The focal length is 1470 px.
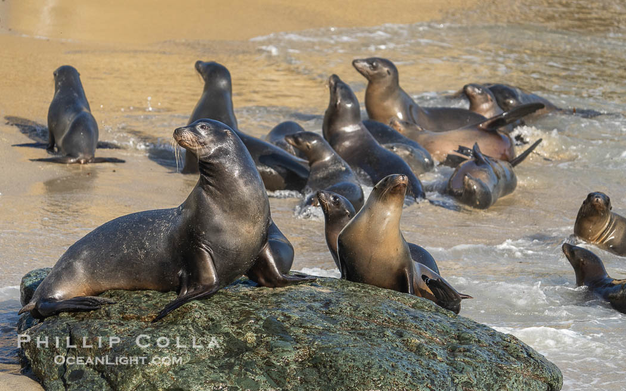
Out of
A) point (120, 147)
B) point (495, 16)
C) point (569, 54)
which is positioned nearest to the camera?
point (120, 147)

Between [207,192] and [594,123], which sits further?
[594,123]

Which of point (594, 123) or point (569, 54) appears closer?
point (594, 123)

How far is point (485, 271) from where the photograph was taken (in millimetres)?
12297

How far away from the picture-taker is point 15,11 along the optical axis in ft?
145

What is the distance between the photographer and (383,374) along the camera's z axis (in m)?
6.53

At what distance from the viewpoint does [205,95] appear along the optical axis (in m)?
19.3

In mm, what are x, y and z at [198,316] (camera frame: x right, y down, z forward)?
(-556, 588, 7137)

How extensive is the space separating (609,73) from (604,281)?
2277 cm

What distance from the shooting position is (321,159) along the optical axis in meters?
17.0

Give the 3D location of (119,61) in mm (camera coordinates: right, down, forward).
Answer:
(-4313, -2997, 32812)

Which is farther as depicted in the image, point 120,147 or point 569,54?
point 569,54

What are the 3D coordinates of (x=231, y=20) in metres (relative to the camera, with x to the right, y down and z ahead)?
(-2.70, -5.80, 48.81)

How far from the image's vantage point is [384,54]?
3916 cm

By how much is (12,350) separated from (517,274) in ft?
18.1

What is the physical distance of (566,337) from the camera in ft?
30.9

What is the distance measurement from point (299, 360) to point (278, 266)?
1.72 metres

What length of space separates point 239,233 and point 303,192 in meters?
8.87

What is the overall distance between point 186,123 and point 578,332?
1360 centimetres

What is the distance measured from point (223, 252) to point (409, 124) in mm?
14330

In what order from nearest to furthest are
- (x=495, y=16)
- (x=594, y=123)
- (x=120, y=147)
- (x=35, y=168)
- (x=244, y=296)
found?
(x=244, y=296), (x=35, y=168), (x=120, y=147), (x=594, y=123), (x=495, y=16)

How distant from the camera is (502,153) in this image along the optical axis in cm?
2080

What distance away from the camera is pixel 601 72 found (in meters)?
33.8
